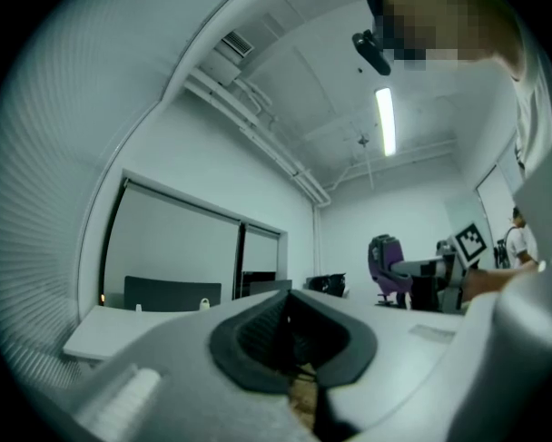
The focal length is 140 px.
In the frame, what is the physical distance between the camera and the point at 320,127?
2.155 meters

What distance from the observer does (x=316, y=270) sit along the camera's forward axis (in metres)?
2.862

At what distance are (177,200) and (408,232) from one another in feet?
12.365

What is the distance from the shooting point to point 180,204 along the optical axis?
1238mm

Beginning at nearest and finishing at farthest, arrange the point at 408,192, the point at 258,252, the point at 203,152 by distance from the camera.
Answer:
the point at 203,152, the point at 258,252, the point at 408,192

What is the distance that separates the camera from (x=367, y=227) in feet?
8.707

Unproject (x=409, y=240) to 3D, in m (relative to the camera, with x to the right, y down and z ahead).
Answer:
(2.649, 0.370, 2.030)

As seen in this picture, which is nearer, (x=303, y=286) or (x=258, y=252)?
(x=258, y=252)

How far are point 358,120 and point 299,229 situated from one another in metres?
2.382

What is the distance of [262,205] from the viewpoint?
6.470 feet

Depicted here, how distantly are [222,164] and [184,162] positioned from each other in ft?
1.526

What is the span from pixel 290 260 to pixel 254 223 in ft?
2.773

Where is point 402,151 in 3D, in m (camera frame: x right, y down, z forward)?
(2.842, -1.613, 2.211)

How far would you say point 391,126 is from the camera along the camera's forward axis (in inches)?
49.87

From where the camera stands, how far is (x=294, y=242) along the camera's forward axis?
2.398 meters

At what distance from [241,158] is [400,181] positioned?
3.358m

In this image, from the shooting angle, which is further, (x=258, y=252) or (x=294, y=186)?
(x=294, y=186)

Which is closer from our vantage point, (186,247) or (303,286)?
(186,247)

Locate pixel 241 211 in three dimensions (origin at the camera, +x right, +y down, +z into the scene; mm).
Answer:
(-418, -123, 1660)

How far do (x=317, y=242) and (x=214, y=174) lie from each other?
8.311 feet

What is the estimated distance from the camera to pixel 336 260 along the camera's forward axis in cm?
287.4

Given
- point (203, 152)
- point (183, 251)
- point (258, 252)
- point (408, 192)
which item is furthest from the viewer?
point (408, 192)

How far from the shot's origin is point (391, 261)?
21.9 cm
